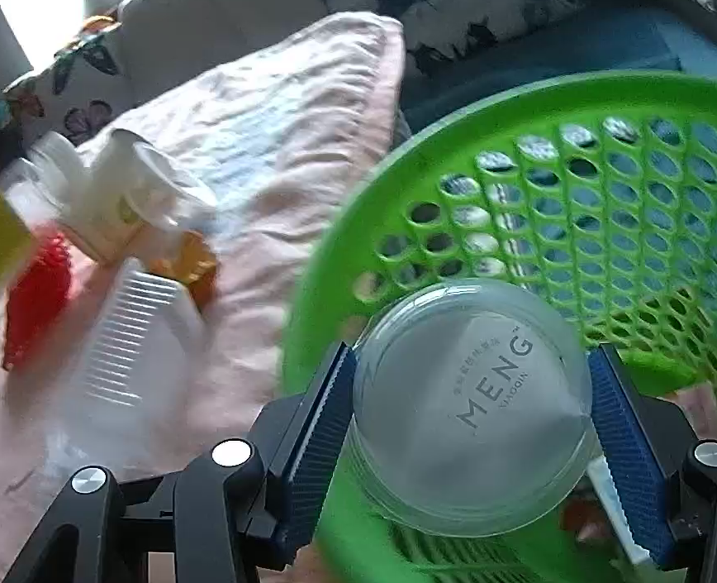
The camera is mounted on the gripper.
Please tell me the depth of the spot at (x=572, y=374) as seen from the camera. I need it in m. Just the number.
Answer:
0.113
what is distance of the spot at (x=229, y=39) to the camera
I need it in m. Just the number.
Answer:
1.092
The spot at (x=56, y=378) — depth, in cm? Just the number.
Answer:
29.1
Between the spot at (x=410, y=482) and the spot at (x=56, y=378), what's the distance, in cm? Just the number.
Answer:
27.4
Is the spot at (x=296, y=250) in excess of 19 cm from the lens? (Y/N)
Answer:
Y
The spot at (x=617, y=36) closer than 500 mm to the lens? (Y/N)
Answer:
N
